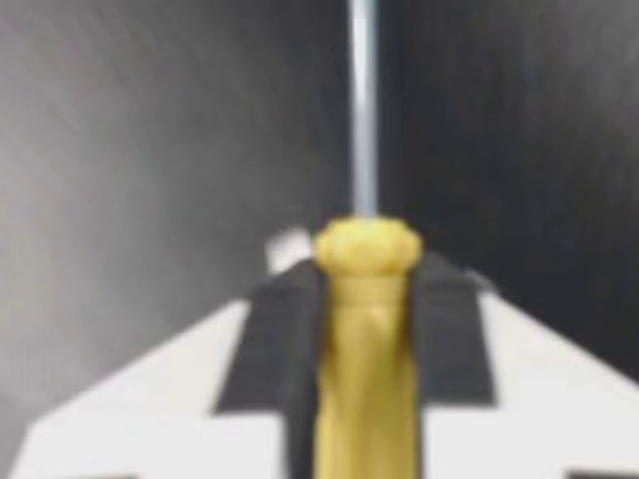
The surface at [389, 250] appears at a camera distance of 116 mm.
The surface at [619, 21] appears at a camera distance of 204 mm.
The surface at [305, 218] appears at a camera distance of 210 mm.
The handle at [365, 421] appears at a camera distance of 116 mm.
